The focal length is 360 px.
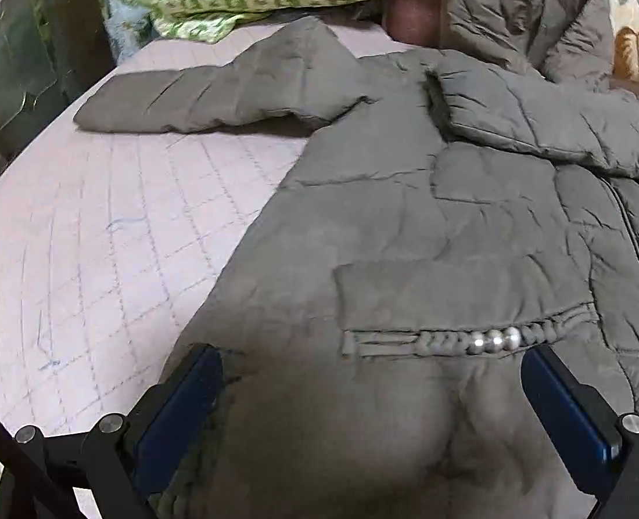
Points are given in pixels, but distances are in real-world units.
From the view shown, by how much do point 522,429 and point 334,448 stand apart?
0.251 feet

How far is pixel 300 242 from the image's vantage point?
0.188 meters

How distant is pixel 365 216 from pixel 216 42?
1.748ft

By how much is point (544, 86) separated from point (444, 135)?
0.141m

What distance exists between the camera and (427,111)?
0.287 meters

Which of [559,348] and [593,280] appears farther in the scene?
[593,280]

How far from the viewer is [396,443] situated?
0.122 meters

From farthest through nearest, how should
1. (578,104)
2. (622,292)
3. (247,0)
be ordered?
(247,0), (578,104), (622,292)

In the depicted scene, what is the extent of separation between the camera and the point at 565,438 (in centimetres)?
6.6

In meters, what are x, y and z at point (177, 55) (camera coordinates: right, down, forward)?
(-0.264, -0.350, 0.522)

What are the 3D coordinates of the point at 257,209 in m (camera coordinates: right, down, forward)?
(-0.045, -0.036, 0.254)

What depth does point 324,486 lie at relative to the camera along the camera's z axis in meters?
0.113

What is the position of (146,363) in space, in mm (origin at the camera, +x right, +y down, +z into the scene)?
(-100, 59, 180)

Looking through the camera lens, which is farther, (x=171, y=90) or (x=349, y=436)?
(x=171, y=90)

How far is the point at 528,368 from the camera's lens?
0.093 metres

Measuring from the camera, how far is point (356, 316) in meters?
0.160

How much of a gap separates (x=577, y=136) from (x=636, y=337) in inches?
7.15

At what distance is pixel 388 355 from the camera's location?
5.81 inches

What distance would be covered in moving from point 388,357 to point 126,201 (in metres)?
0.253

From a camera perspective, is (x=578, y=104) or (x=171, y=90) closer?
(x=578, y=104)

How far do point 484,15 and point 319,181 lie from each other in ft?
1.254

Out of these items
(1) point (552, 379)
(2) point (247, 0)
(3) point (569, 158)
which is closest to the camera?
(1) point (552, 379)

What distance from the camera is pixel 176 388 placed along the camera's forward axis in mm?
88
